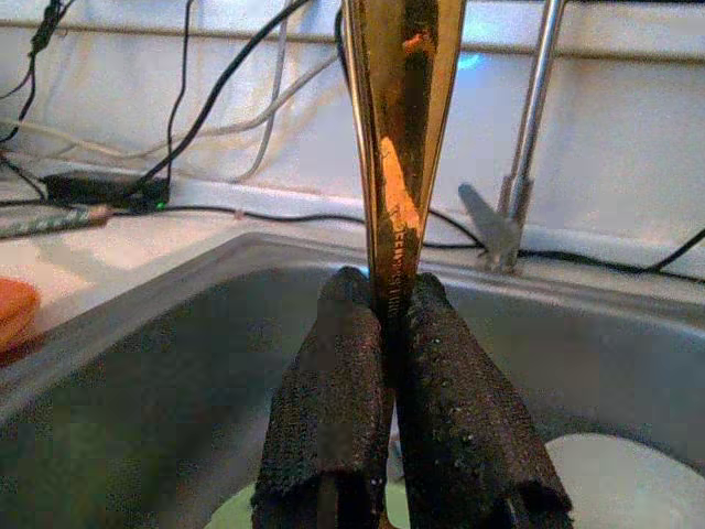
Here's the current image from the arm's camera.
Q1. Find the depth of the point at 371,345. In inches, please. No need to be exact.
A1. 3 in

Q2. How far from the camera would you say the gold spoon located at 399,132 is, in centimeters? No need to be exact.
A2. 7 cm

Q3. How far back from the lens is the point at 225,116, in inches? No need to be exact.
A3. 20 in

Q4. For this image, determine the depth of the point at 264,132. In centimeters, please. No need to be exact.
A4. 49 cm

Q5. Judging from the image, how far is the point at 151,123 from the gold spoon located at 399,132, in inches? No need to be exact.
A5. 22 in

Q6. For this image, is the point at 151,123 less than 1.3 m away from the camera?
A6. yes

